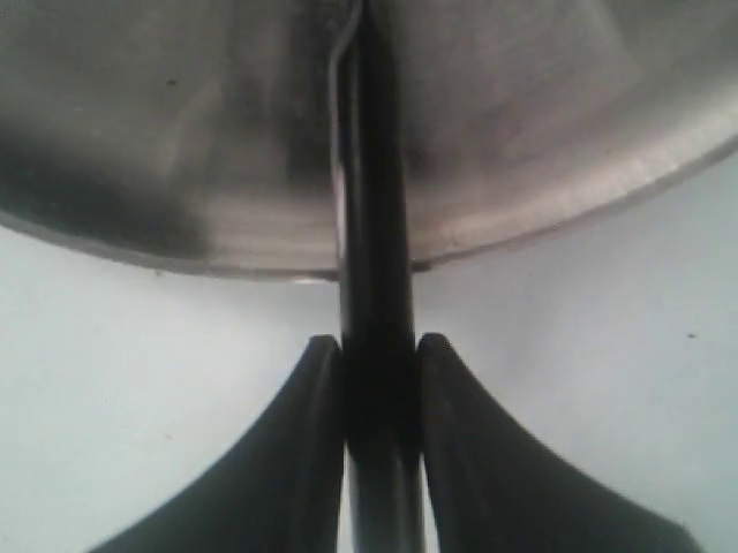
For the surface at 151,169 and the surface at 271,520, which is farther from the camera? Answer: The surface at 151,169.
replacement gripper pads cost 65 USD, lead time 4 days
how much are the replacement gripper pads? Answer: 65 USD
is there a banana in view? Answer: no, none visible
What is the distance between the camera and the surface at 190,76? Answer: 4.5 in.
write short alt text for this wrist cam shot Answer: Two dark gripper fingers on either side of a long, dark, glossy object that extends over a shiny metal dish on a pale surface.
Depth estimate for the surface at 76,228, please. Answer: 5.0 in.
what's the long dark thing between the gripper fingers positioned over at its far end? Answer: a round metal dish
Please tell me the depth of the point seen at 371,242 as seen from the camera. Answer: 4.4 in.
